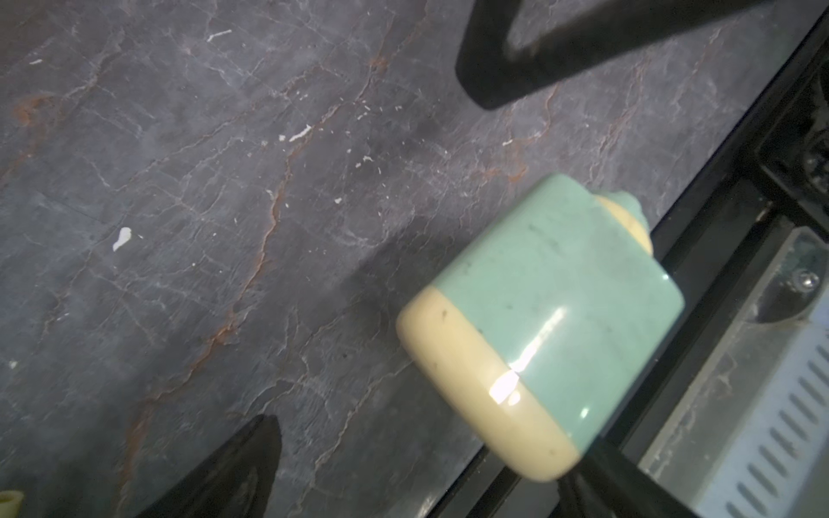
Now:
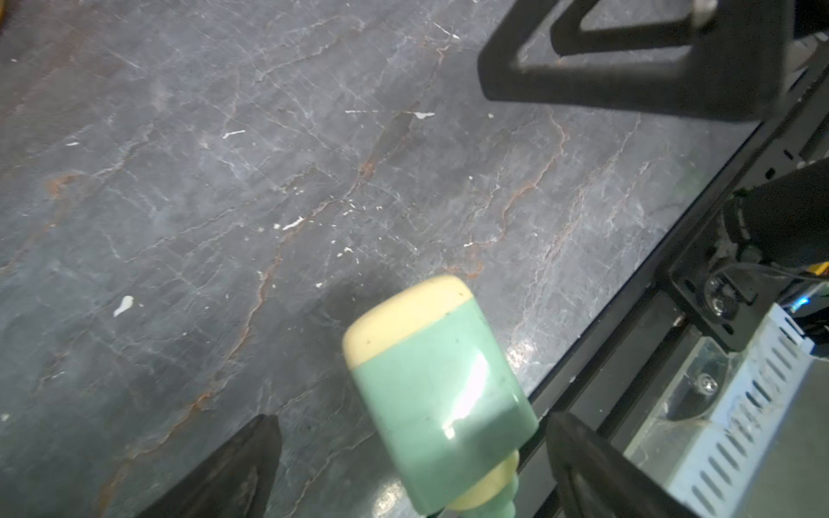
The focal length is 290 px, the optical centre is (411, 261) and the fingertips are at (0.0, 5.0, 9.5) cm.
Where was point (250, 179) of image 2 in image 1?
[245, 86]
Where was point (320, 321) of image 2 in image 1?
[344, 241]
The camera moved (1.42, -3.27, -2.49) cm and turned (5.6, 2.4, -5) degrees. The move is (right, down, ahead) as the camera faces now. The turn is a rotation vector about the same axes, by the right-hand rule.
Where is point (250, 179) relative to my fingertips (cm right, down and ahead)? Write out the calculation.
In image 1: (245, 86)
Lens distortion: small
With the camera's turn undone = (245, 86) rotated by (-5.6, -2.4, 5) degrees = (252, 106)
Parallax in y = 106 - 179 = -73 px
Pixels from centre = 106 - 261 = -155 px
Depth = (focal length · move down - pixels from centre · move ahead) / parallax = (290 · (-3.27) - (-155) · (-2.49)) / (-73) = (-948.3 - 385.95) / (-73) = -1334.25 / (-73) = 18.3 cm
Right of the camera ≈ -10.2 cm
Down from the camera ≈ -4.8 cm
Offset = (right, down, depth) - fingertips = (-10.2, -4.8, 18.3) - (0.0, 5.0, 9.5) = (-10.2, -9.8, 8.8) cm
Is that point where the fingertips would close? no
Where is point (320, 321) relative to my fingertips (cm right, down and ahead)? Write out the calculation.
In image 1: (344, 241)
Lens distortion: small, but non-square pixels can throw off triangulation
Estimated depth ≈ 17.4 cm
Right of the camera ≈ -5.5 cm
Down from the camera ≈ 3.4 cm
Offset = (right, down, depth) - fingertips = (-5.5, 3.4, 17.4) - (0.0, 5.0, 9.5) = (-5.5, -1.6, 7.9) cm
Is that point where the fingertips would close? no
